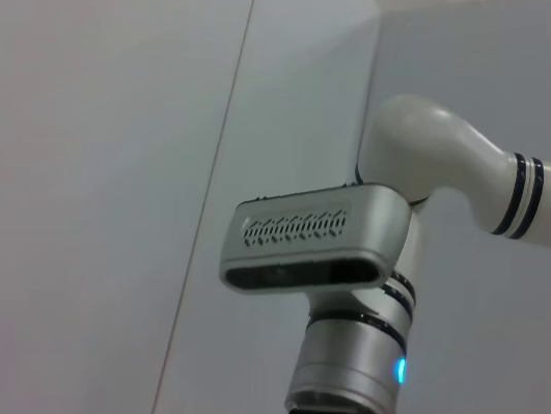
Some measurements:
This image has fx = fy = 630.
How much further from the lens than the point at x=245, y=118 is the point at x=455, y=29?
about 30.4 cm
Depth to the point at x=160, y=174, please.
about 65.3 cm
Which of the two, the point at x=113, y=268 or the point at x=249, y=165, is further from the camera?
the point at x=249, y=165
